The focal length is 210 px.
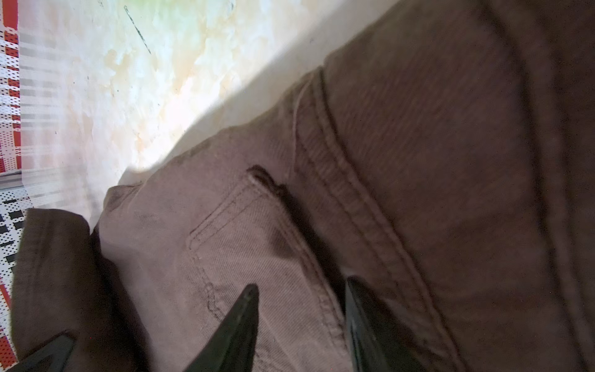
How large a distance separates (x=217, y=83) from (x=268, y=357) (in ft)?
0.573

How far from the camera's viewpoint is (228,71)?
0.410ft

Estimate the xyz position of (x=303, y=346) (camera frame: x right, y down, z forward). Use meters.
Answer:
(0.003, 0.087, 0.120)

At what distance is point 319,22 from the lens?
3.64 inches

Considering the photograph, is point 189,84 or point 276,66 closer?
point 276,66

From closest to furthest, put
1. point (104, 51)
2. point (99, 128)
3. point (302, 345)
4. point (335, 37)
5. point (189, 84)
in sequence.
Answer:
1. point (335, 37)
2. point (302, 345)
3. point (189, 84)
4. point (104, 51)
5. point (99, 128)

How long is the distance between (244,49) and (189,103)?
0.199ft

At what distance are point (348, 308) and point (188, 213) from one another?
114mm

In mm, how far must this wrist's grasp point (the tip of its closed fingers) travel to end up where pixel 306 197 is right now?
45

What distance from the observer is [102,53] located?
0.201 meters

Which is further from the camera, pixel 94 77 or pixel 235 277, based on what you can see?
pixel 94 77

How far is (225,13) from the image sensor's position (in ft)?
0.384

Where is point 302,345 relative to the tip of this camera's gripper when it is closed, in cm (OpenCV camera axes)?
(0.1, 3.7, 2.5)

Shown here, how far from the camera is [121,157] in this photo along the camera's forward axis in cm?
22.5

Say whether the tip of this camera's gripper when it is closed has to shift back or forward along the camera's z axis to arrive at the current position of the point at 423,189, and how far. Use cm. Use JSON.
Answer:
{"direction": "back", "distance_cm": 2.1}

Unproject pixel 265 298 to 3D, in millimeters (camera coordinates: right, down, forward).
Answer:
(-21, 65, 127)

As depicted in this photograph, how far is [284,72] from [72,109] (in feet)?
1.101

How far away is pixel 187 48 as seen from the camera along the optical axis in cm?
13.8

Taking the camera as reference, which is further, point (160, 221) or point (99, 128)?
point (99, 128)

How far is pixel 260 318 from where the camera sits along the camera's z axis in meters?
0.136

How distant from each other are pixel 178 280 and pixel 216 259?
0.203 feet

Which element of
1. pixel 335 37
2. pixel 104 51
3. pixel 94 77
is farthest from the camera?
pixel 94 77

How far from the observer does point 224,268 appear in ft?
0.451

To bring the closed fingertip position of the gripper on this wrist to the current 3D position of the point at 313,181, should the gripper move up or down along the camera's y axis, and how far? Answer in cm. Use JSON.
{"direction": "up", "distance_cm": 5.1}

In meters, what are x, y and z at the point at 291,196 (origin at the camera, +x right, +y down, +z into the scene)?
(-0.004, 0.006, 0.102)

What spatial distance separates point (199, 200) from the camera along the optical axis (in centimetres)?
13.3

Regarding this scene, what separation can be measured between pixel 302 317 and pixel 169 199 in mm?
115
